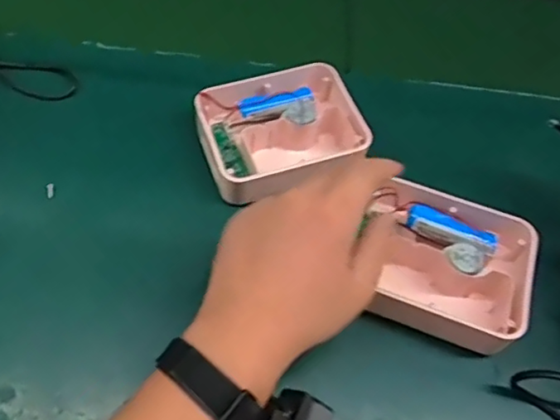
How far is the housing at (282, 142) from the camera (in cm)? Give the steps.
Edges: (204, 156), (352, 98)
Actual size: about 13.6 cm
Size in pixels = sqrt((352 - 204)^2 + (156 - 98)^2) = 159 px
Focal length: about 590 px
Depth = focal length * actual size / size in pixels = 590 * 13.6 / 159 = 50.5 cm
